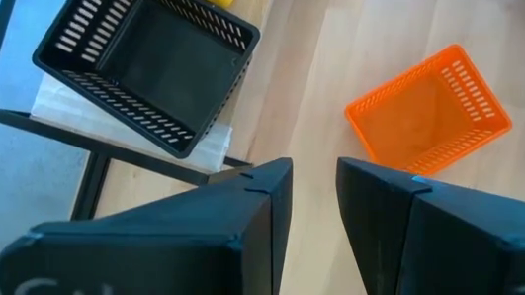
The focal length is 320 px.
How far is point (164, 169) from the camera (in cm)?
25.5
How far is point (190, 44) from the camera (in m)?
0.30
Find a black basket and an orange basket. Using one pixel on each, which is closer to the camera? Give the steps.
Black basket: at (147, 49), depth ≈ 30.7 cm
Orange basket: at (431, 116), depth ≈ 41.2 cm
Comparison: 30.7 < 41.2
Closer to the camera: black basket
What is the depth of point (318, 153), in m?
0.42
